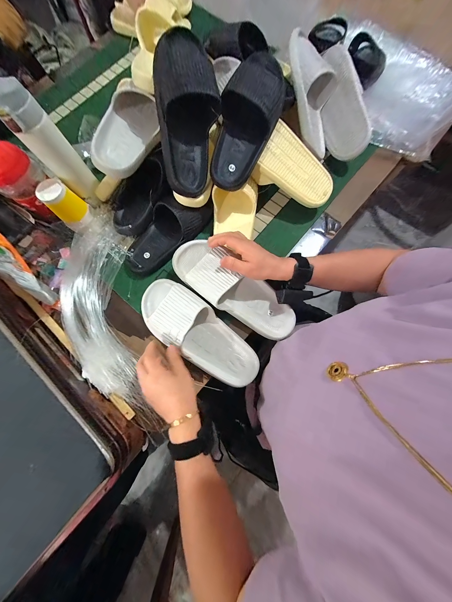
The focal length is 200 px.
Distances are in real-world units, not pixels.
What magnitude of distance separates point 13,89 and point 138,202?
224 millimetres

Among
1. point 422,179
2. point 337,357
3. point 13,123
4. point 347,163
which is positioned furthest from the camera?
point 422,179

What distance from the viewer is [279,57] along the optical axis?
596mm

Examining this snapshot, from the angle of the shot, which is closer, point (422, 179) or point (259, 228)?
point (259, 228)

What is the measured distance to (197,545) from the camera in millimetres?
242

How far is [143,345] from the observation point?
0.434m

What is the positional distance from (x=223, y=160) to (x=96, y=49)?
29.31 inches

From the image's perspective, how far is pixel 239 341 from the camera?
0.411 metres

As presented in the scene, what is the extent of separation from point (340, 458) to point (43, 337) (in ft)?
1.687

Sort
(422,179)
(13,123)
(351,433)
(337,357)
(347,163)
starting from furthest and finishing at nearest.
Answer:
(422,179)
(347,163)
(13,123)
(337,357)
(351,433)

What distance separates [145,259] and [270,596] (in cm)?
51.9

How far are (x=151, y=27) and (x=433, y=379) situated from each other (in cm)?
72.5

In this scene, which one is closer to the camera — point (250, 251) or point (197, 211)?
point (250, 251)

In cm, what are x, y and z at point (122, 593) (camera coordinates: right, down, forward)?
(-43.0, 121.0, 84.0)

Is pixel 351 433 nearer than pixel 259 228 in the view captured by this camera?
Yes

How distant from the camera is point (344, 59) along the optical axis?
0.465 meters

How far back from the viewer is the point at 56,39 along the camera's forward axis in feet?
4.370

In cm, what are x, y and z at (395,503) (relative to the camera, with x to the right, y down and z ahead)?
(11.7, 13.9, 14.0)

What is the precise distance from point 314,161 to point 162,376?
0.536 m

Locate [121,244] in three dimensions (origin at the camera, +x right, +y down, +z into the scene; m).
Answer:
(-0.246, -0.135, 0.479)

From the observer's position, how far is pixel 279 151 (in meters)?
0.440

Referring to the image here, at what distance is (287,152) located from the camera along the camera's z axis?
0.442 metres

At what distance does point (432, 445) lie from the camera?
14.2cm
